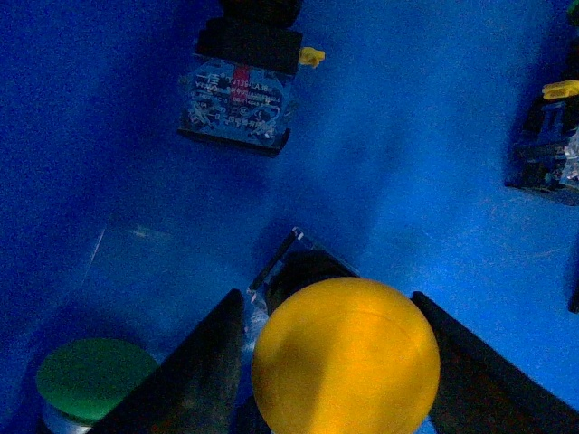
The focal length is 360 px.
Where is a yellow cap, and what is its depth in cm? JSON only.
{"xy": [346, 361], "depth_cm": 6.5}
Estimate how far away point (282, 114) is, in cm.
11.1
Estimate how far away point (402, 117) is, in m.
0.142
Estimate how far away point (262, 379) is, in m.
0.068
